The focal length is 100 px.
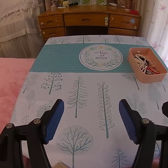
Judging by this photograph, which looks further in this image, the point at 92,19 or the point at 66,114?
the point at 92,19

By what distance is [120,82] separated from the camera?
36.4cm

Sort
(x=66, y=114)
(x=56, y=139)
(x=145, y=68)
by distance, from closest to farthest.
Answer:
(x=56, y=139), (x=66, y=114), (x=145, y=68)

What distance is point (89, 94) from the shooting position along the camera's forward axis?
34.4cm

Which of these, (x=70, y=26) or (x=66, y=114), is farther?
(x=70, y=26)

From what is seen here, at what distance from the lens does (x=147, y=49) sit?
16.52 inches

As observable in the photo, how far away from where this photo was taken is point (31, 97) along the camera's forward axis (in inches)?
13.64

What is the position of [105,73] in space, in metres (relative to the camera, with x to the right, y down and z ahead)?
(0.082, -0.042, 0.398)

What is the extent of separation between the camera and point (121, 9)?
93.0cm

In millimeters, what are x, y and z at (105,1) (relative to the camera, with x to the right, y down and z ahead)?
(295, -1198, 1123)

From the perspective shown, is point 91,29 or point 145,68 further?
point 91,29

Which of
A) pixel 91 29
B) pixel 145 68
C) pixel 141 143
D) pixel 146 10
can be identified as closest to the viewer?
pixel 141 143

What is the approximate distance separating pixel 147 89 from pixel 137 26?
3.008 feet

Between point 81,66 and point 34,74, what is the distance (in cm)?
21.4

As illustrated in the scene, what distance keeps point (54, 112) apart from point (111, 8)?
4.259 feet

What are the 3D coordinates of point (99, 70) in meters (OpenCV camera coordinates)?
(0.062, -0.055, 0.409)

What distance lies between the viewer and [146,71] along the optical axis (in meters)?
0.361

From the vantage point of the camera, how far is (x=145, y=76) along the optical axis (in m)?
0.322

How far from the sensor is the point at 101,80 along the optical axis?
37.7 centimetres

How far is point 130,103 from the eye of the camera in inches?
11.98

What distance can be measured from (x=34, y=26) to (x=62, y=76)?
3.693 feet

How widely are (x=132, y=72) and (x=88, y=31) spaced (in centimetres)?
88.3

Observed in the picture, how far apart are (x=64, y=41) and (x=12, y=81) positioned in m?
0.441
